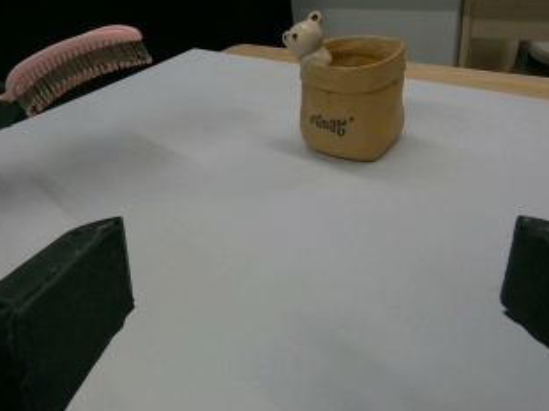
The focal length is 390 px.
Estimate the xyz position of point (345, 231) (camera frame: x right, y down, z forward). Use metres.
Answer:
(0.045, 0.017, 0.245)

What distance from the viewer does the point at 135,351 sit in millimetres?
203

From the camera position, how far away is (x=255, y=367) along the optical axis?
18.3 cm

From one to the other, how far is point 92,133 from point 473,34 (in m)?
1.338

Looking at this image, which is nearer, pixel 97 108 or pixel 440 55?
pixel 97 108

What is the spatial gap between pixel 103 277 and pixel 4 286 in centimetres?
1.8

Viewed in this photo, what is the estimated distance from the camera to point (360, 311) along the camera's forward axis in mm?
196

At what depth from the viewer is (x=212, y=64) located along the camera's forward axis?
23.16 inches

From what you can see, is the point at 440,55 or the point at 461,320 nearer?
the point at 461,320

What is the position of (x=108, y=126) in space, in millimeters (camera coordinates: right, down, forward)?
(-200, -96, 465)

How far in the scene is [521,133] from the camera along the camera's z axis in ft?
0.972

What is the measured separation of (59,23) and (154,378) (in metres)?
1.318

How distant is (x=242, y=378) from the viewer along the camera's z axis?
18.0cm

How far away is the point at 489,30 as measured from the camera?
1267mm

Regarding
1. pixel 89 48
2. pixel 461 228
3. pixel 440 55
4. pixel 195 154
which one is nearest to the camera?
pixel 461 228

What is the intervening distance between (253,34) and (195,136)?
1364 millimetres

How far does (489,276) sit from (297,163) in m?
0.170

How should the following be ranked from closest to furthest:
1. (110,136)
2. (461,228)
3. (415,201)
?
(461,228) → (415,201) → (110,136)

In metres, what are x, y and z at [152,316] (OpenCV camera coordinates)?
(-0.069, 0.063, 0.219)

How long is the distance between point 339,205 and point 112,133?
0.304m

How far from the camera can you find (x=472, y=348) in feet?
0.557

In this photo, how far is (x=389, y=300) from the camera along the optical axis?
0.198 meters

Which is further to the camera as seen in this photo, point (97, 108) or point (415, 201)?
point (97, 108)
